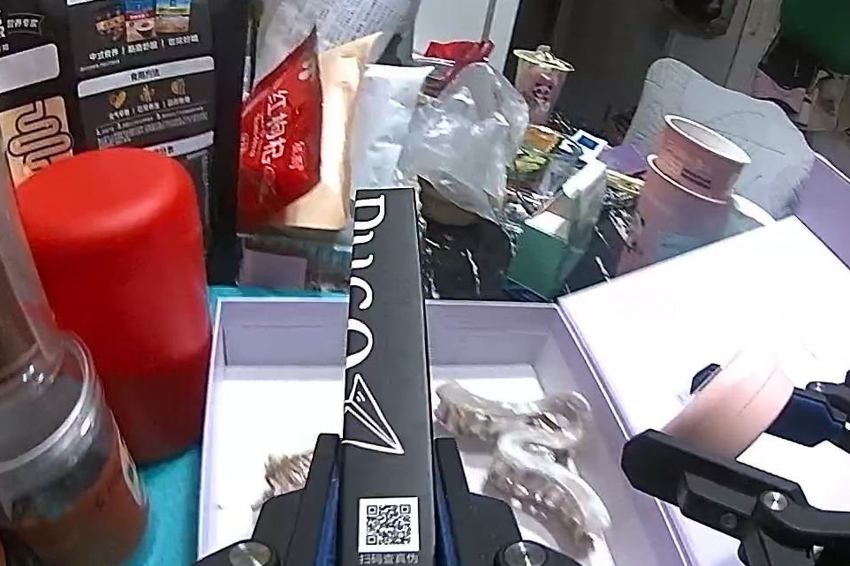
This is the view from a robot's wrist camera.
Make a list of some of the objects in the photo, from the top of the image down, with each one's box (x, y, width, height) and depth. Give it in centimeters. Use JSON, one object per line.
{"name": "red snack packet", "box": [238, 30, 85, 200], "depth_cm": 36.2}
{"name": "red plastic canister", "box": [17, 147, 193, 316], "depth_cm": 20.2}

